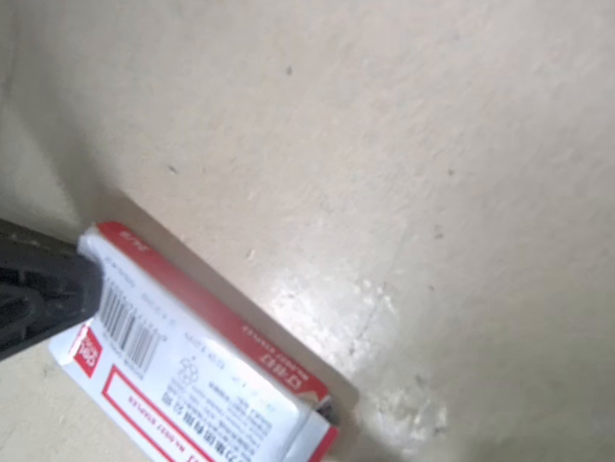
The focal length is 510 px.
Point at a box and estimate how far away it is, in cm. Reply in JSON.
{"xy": [216, 387], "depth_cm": 11.7}
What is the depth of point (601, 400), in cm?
9.2
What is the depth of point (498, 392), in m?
0.100
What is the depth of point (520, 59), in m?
0.091
